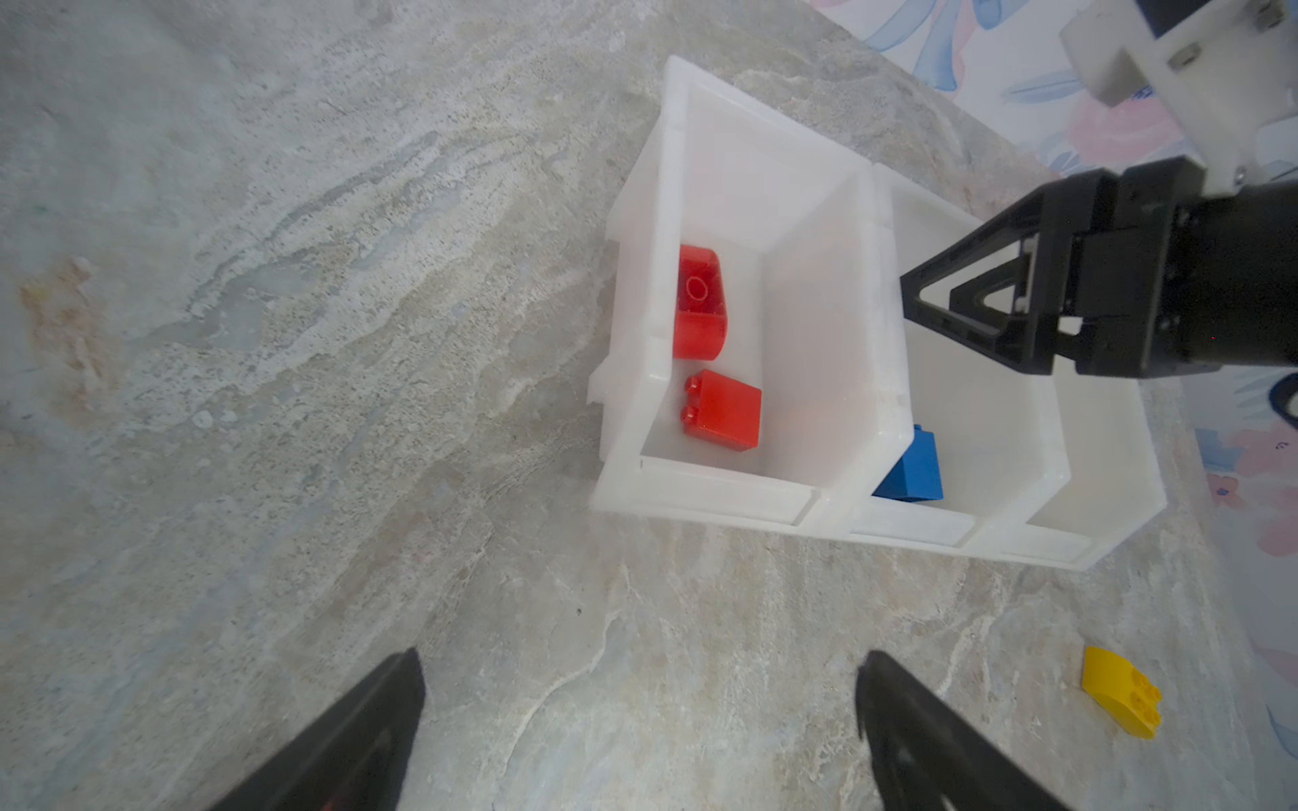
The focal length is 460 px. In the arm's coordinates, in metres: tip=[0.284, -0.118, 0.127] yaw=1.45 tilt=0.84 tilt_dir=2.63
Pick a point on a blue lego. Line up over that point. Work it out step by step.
Blue lego: pixel (912, 482)
Spot straight below the gripper: (528, 619)
Offset right in the image ≈ 0.208 m
Offset up in the image ≈ 0.062 m
Image right, in the arm's axes = (cos(yaw), sin(yaw)) = (cos(1.45), sin(1.45)) = (0.121, 0.993)
Image up, in the arm's axes = (-sin(yaw), cos(yaw)) = (-0.993, 0.121)
Move = offset right × image right + offset up × image up = 0.208 × (0.121, 0.993) + 0.062 × (-0.993, 0.121) = (-0.036, 0.214) m
Target = tip + move = (0.284, -0.118) + (-0.036, 0.214) = (0.248, 0.096) m
Length of the move = √((-0.036)² + 0.214²) = 0.217 m
Already lined up (within 0.02 m)? 0.217 ≥ 0.02, so no
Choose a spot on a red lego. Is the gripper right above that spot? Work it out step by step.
Red lego: pixel (723, 403)
Spot straight below the gripper: (528, 619)
Offset right in the image ≈ 0.093 m
Offset up in the image ≈ 0.097 m
Image right, in the arm's axes = (cos(yaw), sin(yaw)) = (cos(1.45), sin(1.45)) = (0.121, 0.993)
Image up, in the arm's axes = (-sin(yaw), cos(yaw)) = (-0.993, 0.121)
Move = offset right × image right + offset up × image up = 0.093 × (0.121, 0.993) + 0.097 × (-0.993, 0.121) = (-0.085, 0.104) m
Target = tip + move = (0.284, -0.118) + (-0.085, 0.104) = (0.199, -0.014) m
Length of the move = √((-0.085)² + 0.104²) = 0.134 m
Lined up (within 0.02 m)? 0.134 ≥ 0.02, so no
